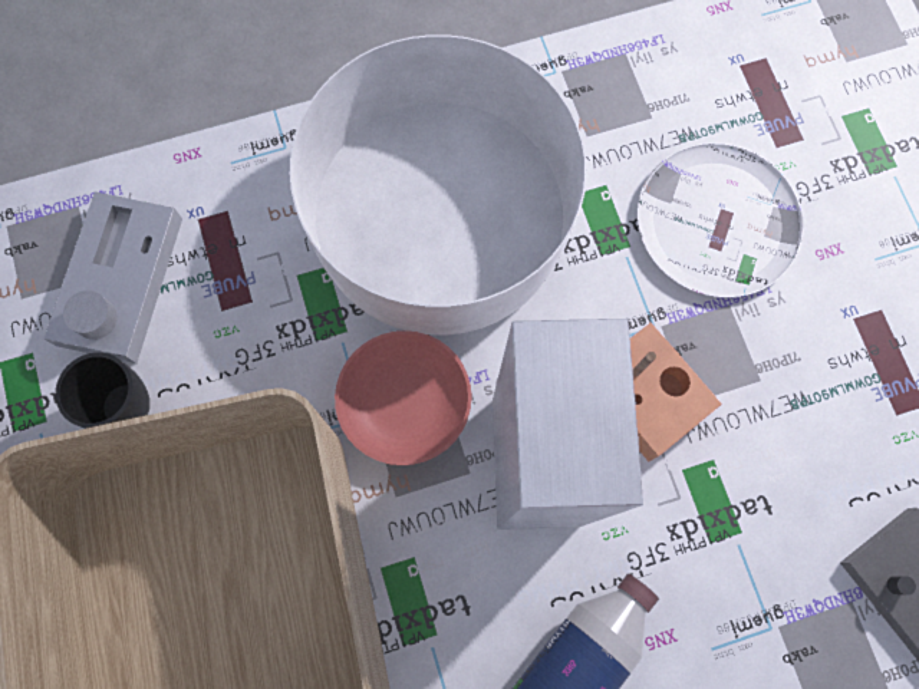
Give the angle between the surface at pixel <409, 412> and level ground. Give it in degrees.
0
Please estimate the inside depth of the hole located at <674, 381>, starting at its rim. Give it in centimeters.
2.7
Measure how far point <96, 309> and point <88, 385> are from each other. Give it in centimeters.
6.2
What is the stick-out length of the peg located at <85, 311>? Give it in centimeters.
2.1
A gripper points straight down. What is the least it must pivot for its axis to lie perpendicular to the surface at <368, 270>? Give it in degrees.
0
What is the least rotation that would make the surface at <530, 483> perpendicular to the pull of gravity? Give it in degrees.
0
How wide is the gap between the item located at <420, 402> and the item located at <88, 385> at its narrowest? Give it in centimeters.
14.9
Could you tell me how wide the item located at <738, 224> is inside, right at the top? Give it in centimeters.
14.4
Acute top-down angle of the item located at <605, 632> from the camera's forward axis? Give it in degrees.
38
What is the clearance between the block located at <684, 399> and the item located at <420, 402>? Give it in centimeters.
9.4
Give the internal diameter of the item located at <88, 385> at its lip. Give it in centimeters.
5.2
